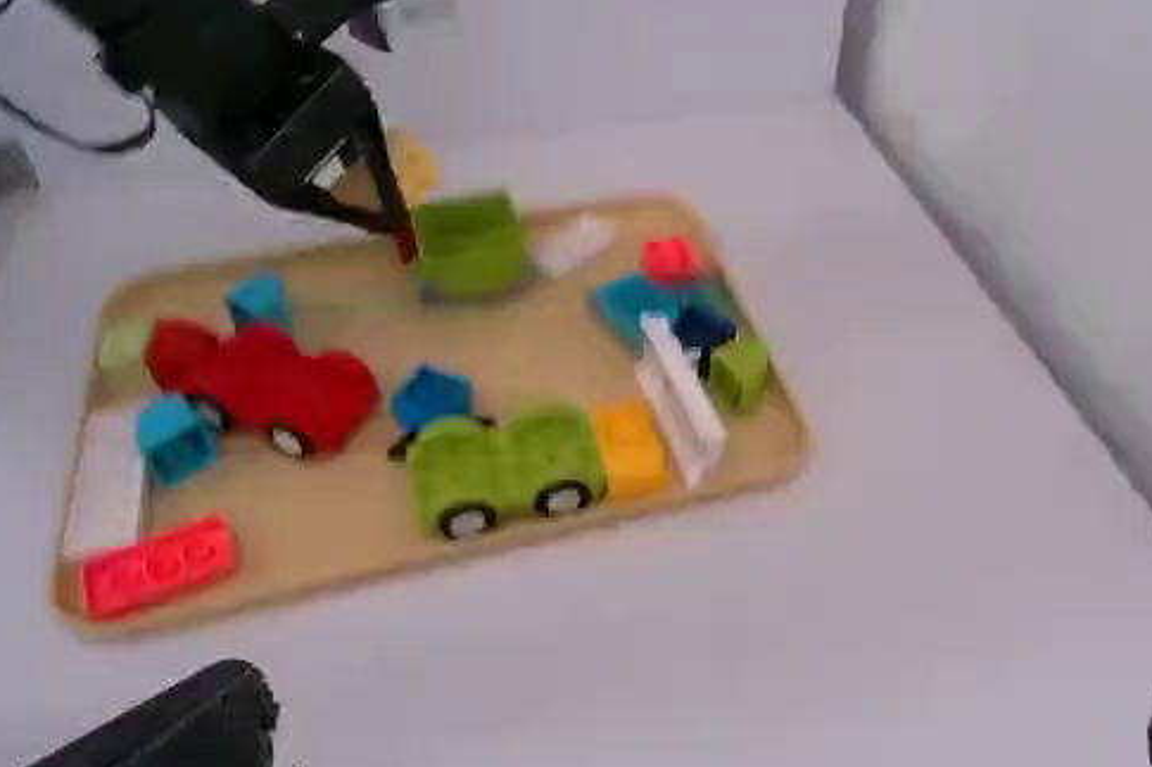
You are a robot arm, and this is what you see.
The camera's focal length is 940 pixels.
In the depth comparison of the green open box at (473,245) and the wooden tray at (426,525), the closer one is the wooden tray.
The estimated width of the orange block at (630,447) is 35 millimeters.
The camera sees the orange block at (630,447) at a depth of 494 millimeters.
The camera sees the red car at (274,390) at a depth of 494 millimeters.
